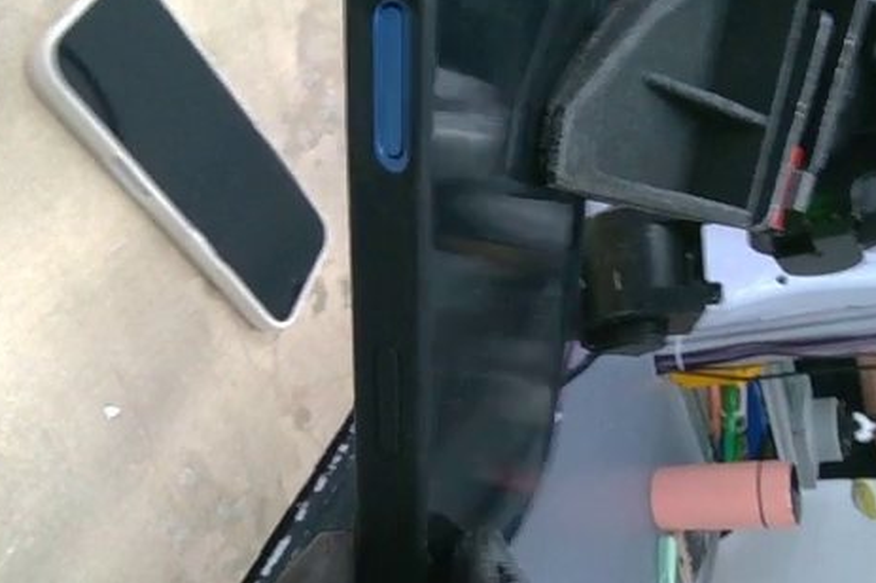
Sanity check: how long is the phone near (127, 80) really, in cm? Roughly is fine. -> 15
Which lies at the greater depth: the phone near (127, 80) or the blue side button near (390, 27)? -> phone
